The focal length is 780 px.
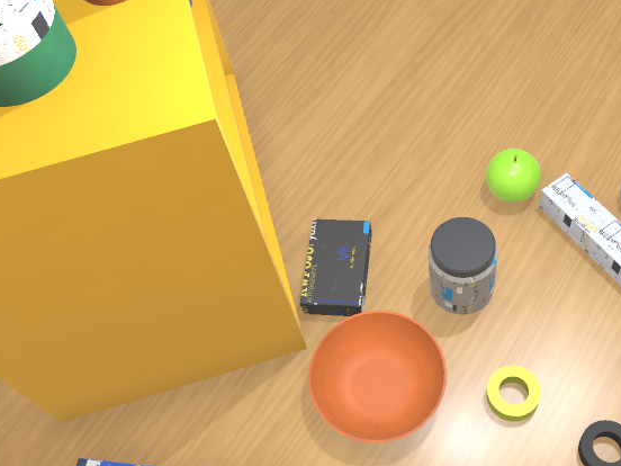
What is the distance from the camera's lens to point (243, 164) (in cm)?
79.1

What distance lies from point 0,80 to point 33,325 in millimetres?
251

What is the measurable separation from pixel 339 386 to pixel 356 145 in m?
0.344

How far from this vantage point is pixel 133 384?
0.879 meters

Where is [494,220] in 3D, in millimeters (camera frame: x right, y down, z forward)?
(231, -16, 966)

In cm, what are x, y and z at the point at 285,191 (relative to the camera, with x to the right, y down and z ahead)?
(-3.3, -5.4, 103.6)

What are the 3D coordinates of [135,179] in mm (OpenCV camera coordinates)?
(-130, -40, 593)

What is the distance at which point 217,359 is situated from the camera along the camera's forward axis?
88.0 centimetres

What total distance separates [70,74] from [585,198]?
1.991 feet

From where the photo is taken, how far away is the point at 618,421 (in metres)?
0.816

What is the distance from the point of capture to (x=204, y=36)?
0.894 metres

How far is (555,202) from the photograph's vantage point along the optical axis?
0.922m

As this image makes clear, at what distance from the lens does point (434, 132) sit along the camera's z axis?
1.050m

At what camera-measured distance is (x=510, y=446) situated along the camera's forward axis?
821mm

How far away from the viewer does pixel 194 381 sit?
2.990ft
